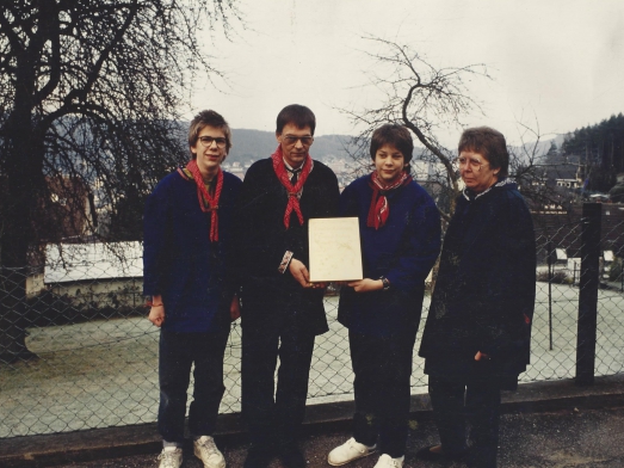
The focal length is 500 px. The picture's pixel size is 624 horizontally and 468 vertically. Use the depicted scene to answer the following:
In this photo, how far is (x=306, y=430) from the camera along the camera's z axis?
2.72 m

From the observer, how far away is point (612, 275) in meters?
19.3

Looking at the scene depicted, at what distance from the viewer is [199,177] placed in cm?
231

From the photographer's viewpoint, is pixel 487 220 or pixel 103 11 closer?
pixel 487 220

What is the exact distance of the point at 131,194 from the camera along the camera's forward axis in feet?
26.1

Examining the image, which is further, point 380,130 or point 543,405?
point 543,405

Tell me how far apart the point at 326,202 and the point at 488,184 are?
0.73 metres

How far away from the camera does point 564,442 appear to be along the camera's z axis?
2677 mm

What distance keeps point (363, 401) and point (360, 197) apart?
3.25 feet

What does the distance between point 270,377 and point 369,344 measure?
0.49 m

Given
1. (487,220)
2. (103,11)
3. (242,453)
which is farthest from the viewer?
(103,11)

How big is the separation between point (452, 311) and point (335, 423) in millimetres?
989

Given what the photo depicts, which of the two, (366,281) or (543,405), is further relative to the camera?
(543,405)

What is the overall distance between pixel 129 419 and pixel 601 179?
41505 millimetres

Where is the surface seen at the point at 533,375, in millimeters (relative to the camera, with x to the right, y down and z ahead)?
(2835, 1807, 6483)

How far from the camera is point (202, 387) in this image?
94.0 inches

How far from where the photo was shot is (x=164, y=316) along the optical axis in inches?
90.6

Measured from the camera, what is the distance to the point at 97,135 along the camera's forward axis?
8.24 meters

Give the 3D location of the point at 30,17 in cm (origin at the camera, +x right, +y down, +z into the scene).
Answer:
(-414, -318, 727)

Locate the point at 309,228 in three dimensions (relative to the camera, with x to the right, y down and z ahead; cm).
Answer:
(-1, -2, 223)

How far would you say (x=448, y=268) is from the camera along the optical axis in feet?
7.62

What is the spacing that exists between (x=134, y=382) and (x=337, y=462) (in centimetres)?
678

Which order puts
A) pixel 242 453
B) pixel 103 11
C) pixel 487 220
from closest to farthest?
pixel 487 220, pixel 242 453, pixel 103 11
